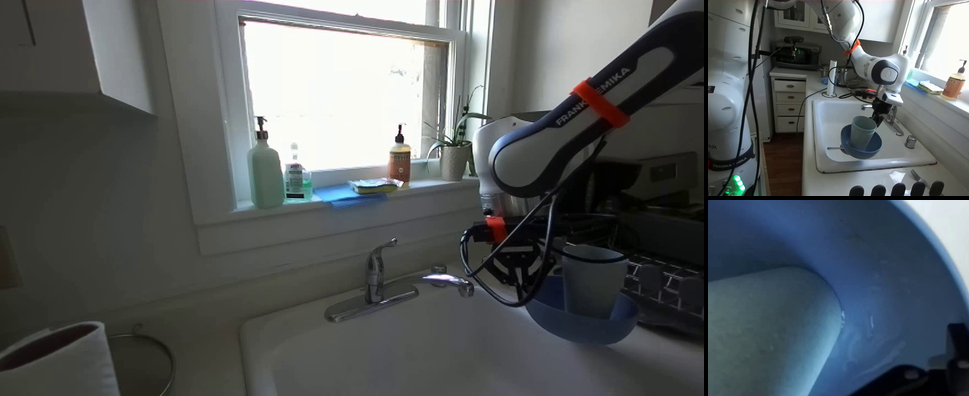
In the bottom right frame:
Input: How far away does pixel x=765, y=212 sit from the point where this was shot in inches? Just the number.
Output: 7.8
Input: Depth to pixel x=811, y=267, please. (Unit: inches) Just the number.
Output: 8.7
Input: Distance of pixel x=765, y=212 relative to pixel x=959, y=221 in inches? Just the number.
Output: 10.6
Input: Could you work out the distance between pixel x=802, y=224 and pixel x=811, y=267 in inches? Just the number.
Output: 1.1
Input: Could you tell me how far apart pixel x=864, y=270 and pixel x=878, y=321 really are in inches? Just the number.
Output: 1.2
